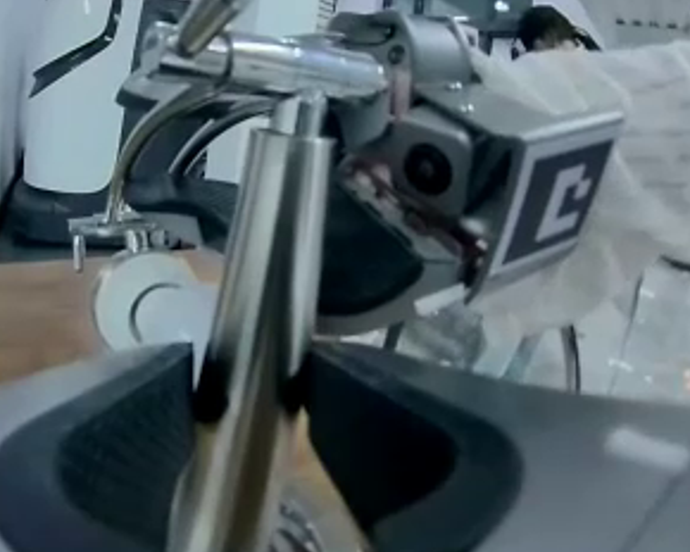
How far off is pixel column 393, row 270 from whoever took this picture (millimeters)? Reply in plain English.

Pixel column 393, row 270 has a depth from the camera of 134 mm.

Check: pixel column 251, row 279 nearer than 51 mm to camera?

no

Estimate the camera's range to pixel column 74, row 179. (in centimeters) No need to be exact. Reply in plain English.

Measured from the camera, pixel column 74, row 179 is 96 cm away.

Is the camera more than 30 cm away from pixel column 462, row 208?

no

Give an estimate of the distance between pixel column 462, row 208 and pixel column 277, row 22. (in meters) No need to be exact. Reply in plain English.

The straight-line distance between pixel column 462, row 208 and pixel column 277, row 22 is 0.96 m.

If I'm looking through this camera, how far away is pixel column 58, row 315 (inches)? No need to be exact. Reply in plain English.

From the lens, pixel column 58, row 315 is about 11 in away.

